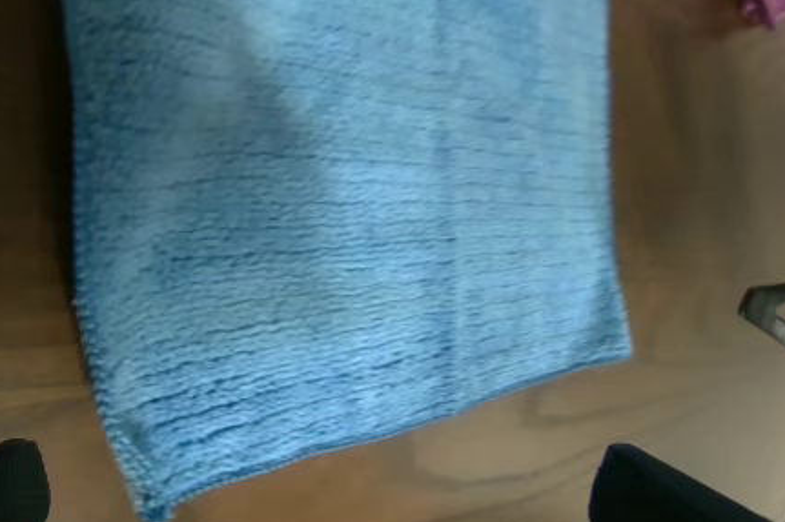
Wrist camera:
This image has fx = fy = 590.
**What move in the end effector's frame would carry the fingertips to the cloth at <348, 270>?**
right 1.3 centimetres, down 2.1 centimetres and forward 11.5 centimetres

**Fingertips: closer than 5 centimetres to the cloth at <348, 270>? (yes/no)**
no

